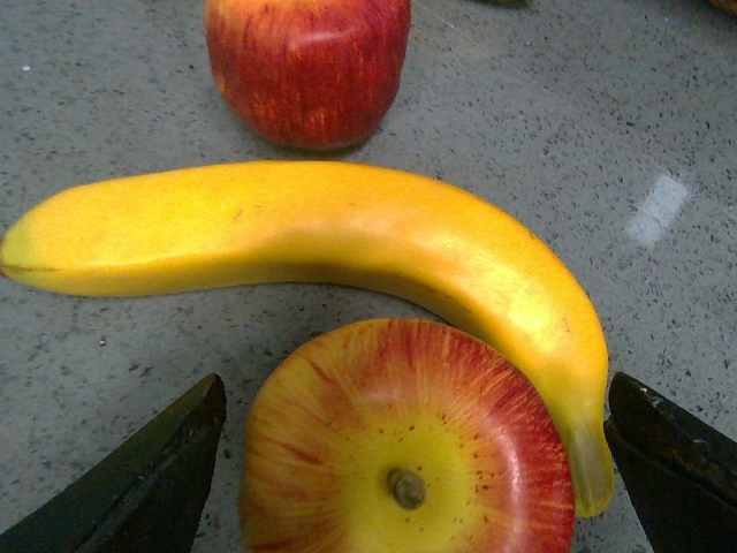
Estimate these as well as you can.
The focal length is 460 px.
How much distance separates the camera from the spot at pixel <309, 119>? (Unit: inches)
Roughly 5.8 in from the viewpoint.
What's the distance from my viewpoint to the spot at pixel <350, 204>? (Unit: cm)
The depth is 13.0 cm.
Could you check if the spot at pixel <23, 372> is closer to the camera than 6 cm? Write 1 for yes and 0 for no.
0
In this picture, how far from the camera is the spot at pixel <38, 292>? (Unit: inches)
Looks like 6.3 in.
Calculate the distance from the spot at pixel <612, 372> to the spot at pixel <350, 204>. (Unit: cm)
It comes to 10.7 cm.
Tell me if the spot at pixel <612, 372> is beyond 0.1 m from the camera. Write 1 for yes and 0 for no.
1
